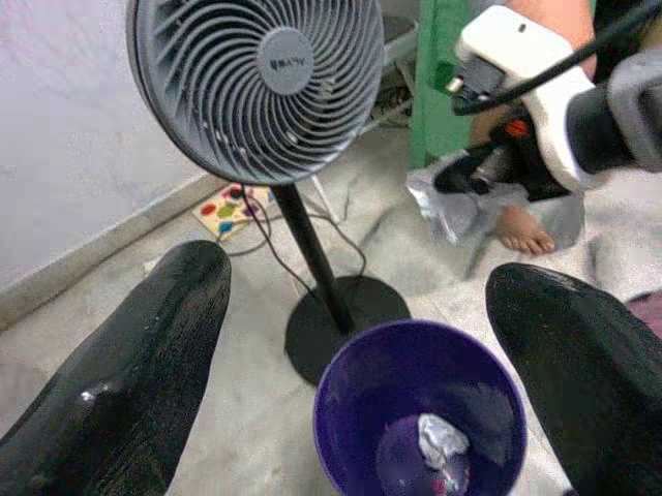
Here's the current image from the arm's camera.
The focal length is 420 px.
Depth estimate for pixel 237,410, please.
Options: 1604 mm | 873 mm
873 mm
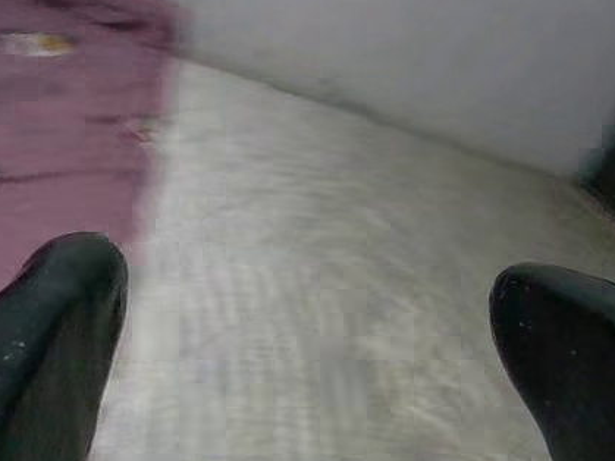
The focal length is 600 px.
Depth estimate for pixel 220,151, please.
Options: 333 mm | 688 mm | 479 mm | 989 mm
989 mm
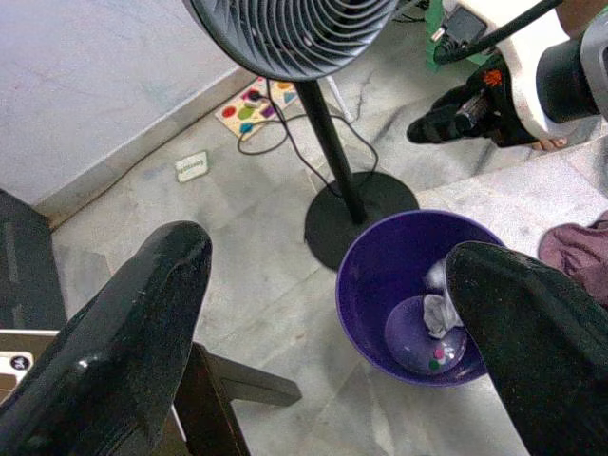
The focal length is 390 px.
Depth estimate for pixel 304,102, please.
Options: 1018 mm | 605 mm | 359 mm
605 mm
